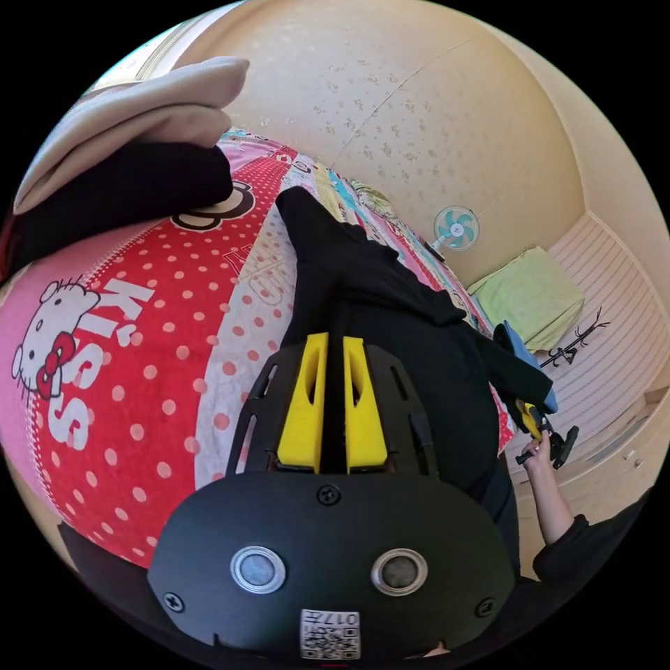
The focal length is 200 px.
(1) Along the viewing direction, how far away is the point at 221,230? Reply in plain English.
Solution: About 18.2 centimetres from the camera.
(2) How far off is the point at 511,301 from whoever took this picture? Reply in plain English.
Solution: It's 162.5 centimetres away.
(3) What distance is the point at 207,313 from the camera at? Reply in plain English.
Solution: Roughly 12.2 centimetres.
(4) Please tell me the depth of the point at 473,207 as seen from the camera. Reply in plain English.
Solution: Somewhere near 127.0 centimetres.
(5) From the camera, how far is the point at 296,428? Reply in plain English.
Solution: 7.0 centimetres from the camera.
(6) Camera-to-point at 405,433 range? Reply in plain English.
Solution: Looks like 6.8 centimetres.
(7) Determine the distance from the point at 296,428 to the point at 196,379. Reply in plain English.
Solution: Straight line: 7.2 centimetres.
